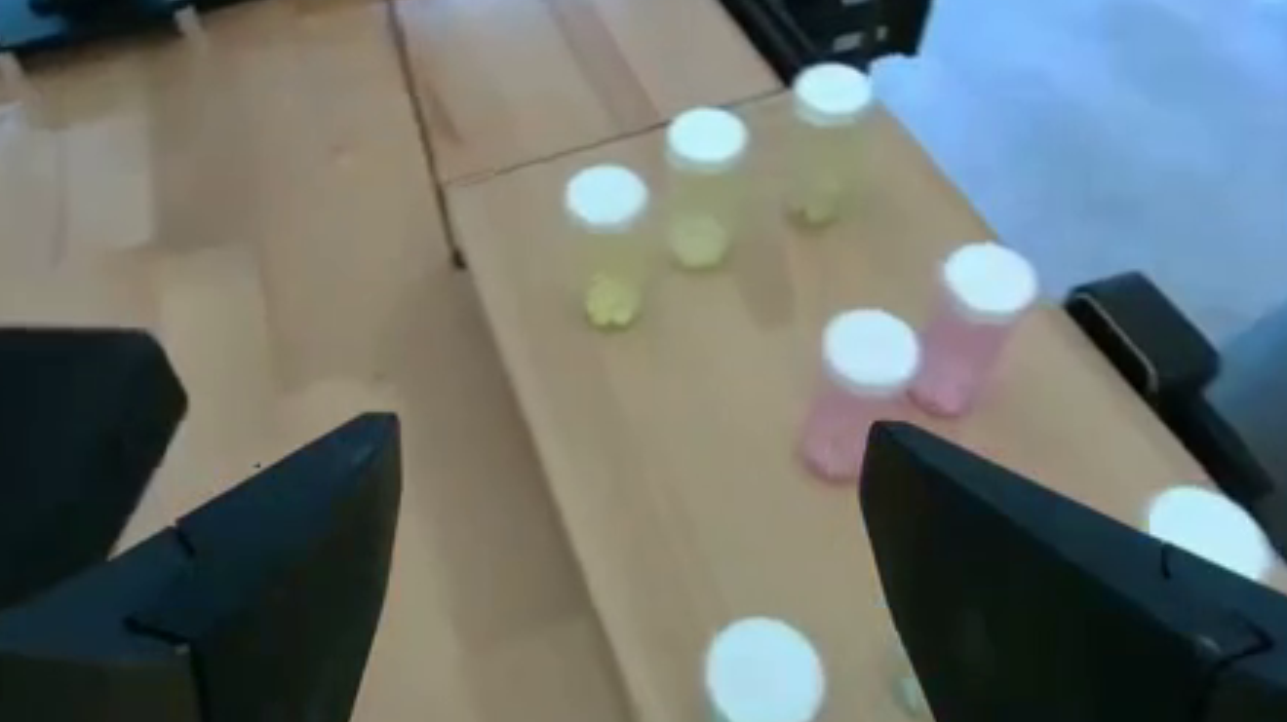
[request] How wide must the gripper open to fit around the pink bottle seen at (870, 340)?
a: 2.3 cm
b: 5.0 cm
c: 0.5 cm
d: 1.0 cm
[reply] a
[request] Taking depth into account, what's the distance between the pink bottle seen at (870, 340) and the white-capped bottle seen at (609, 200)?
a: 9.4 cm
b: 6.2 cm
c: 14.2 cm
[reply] a
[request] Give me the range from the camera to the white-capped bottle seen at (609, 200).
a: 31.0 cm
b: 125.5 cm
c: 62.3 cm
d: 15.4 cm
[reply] a
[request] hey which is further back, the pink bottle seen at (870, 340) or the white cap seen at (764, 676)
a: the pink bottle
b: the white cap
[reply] a
